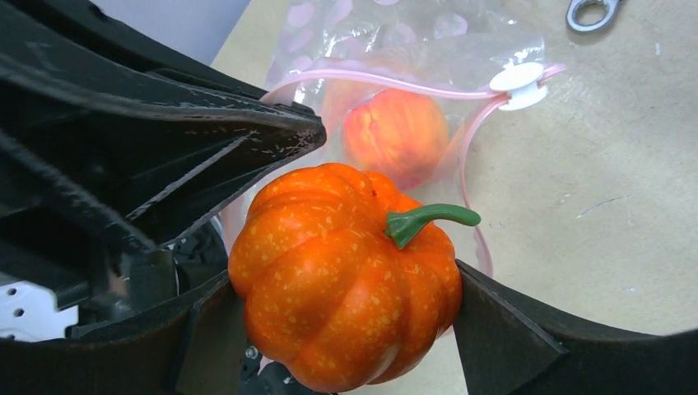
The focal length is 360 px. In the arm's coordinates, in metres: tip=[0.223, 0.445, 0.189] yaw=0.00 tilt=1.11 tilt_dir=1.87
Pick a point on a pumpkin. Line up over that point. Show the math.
Pumpkin: at (345, 276)
Where the gripper would land: (351, 265)
Offset right in the image ≈ 0.025 m
Offset up in the image ≈ -0.005 m
Image right, in the arm's axes = (cos(yaw), sin(yaw)) = (cos(0.00), sin(0.00)) = (1.000, 0.000)
Image up, in the arm's axes = (-sin(yaw), cos(yaw)) = (0.000, 1.000)
Move = offset right × image right + offset up × image up = 0.025 × (1.000, 0.000) + (-0.005) × (0.000, 1.000) = (0.025, -0.005) m
Goal = tip + move = (0.223, 0.445) + (0.025, -0.005) = (0.248, 0.440) m
Distance to move = √(0.025² + (-0.005)²) = 0.025 m
Already lined up (within 0.02 m)? 0.025 ≥ 0.02, so no
